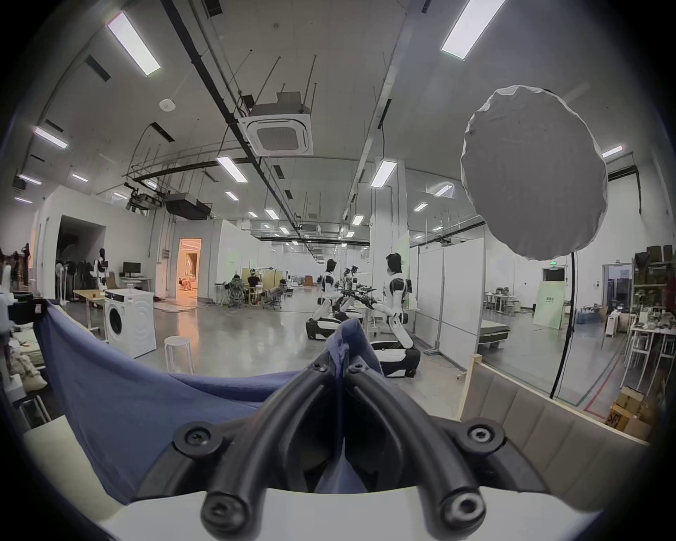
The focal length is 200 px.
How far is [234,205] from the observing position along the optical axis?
800.8 centimetres

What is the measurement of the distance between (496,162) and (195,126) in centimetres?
678.4

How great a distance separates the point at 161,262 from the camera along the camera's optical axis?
560.0cm

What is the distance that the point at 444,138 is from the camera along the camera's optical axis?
4.44 metres

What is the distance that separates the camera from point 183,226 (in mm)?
6273

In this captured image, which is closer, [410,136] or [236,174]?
[236,174]

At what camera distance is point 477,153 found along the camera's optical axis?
74.6cm

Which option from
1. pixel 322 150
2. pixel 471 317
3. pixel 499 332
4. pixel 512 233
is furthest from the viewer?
pixel 322 150

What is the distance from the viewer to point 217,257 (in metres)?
6.42

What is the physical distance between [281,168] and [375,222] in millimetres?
4135

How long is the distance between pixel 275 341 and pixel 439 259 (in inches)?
132.54

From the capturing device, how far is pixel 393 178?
20.115ft

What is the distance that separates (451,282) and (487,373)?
94.37 inches

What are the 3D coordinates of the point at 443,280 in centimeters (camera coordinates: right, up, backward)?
(174.8, -16.8, -303.7)

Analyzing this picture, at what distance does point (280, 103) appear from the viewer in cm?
214.0

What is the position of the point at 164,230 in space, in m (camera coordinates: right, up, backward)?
(-6.514, 1.513, -5.618)

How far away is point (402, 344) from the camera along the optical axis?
7.759 feet

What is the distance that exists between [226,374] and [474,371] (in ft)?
8.45

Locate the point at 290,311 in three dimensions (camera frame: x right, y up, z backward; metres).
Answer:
(-1.645, -1.417, -6.762)

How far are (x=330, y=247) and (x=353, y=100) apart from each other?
573.6 cm

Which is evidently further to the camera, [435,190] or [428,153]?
[435,190]

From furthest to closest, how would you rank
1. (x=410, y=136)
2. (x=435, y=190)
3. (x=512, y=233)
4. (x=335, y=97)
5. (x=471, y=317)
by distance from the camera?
(x=435, y=190) > (x=410, y=136) > (x=335, y=97) > (x=471, y=317) > (x=512, y=233)

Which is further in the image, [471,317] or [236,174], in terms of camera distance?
[236,174]
